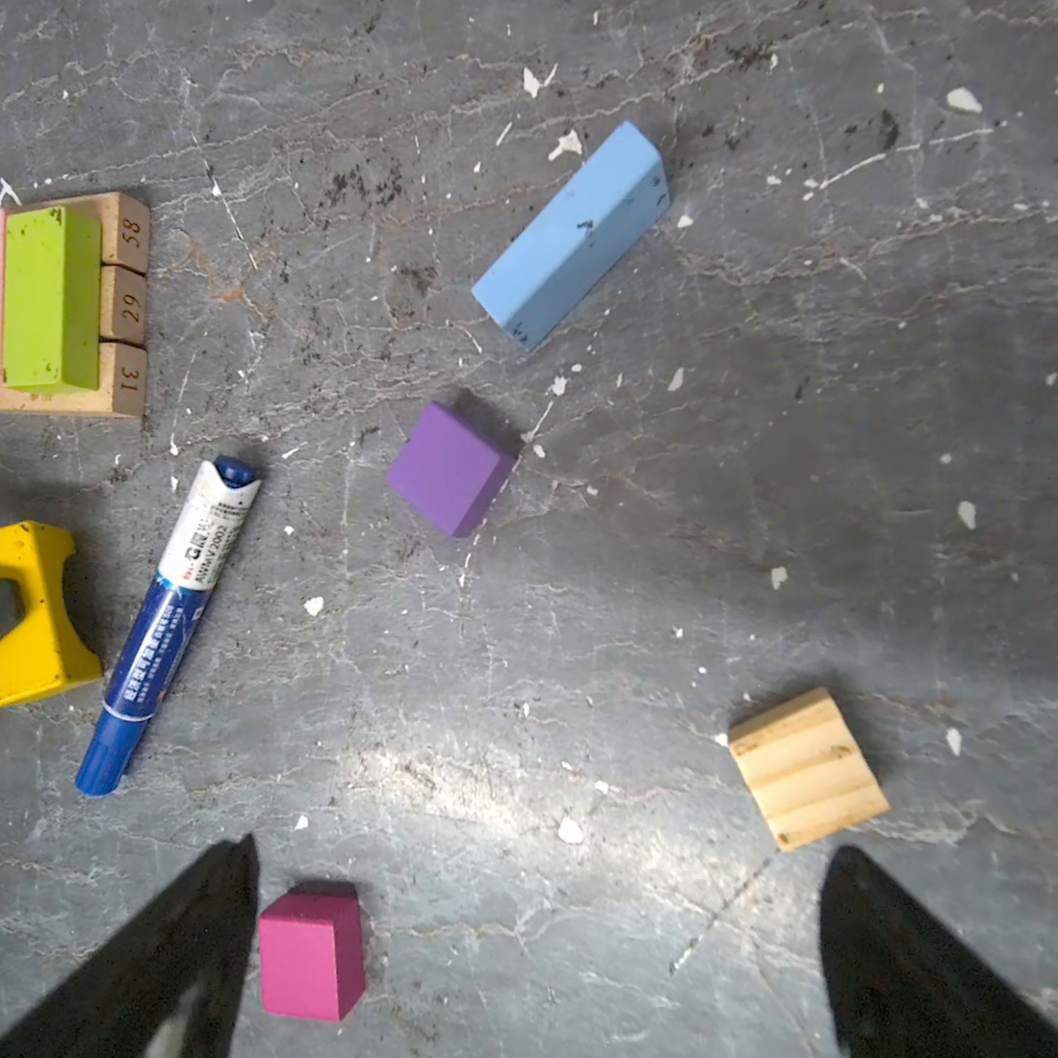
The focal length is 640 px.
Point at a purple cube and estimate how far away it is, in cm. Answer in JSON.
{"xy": [452, 468], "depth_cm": 20.0}
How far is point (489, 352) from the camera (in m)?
0.213
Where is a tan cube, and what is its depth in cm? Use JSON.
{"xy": [807, 768], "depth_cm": 16.9}
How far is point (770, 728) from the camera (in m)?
0.172
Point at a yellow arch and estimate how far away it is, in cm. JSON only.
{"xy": [55, 624], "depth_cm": 23.7}
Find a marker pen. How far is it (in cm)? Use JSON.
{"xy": [168, 627], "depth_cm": 22.8}
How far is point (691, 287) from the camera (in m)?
0.195
